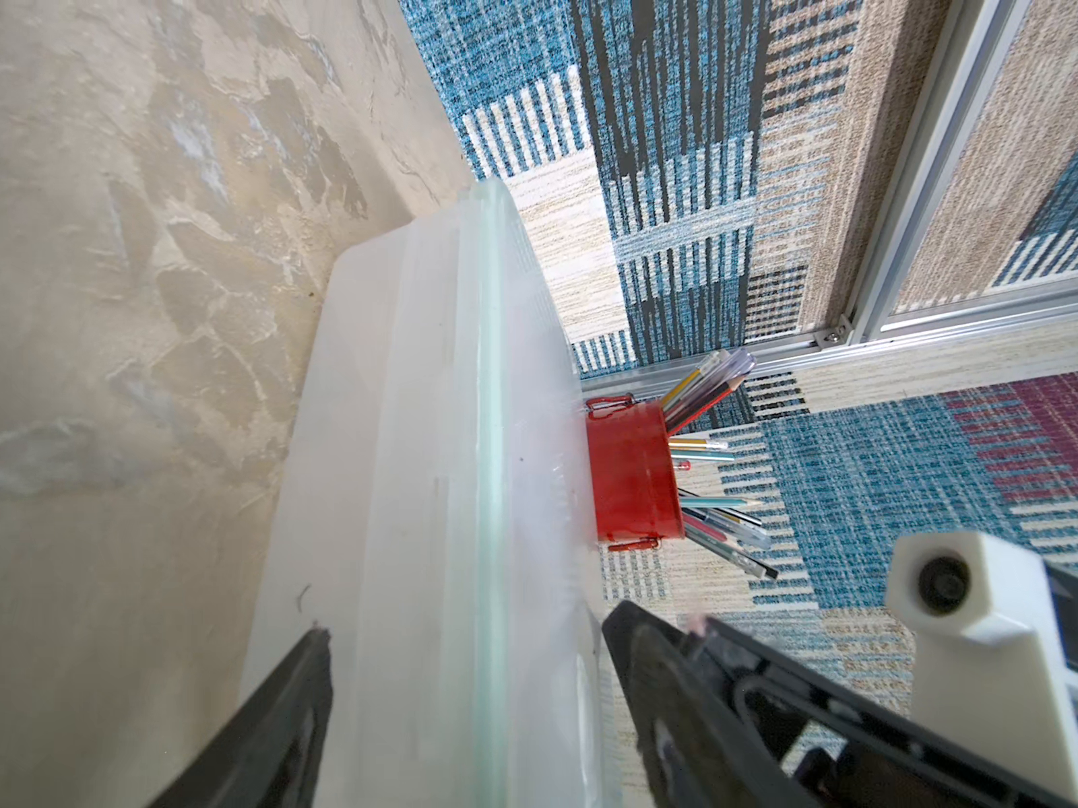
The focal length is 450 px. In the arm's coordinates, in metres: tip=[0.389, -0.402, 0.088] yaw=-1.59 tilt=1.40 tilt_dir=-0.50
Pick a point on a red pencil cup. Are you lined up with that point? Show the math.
Red pencil cup: at (635, 483)
Spot straight below the gripper: (485, 647)
Error right in the picture ~ 0.190 m
Error up in the picture ~ 0.108 m
Picture right, in the arm's axes = (cos(yaw), sin(yaw)) = (cos(-1.59), sin(-1.59)) = (-0.019, -1.000)
Picture up, in the arm's axes = (-sin(yaw), cos(yaw)) = (1.000, -0.019)
Move = error right * picture right + error up * picture up = 0.190 * (-0.019, -1.000) + 0.108 * (1.000, -0.019) = (0.104, -0.192) m
Goal = tip + move = (0.389, -0.402) + (0.104, -0.192) = (0.493, -0.594) m
Length of the move = sqrt(0.104**2 + (-0.192)**2) = 0.218 m
Lined up (within 0.02 m)? 0.218 >= 0.02, so no
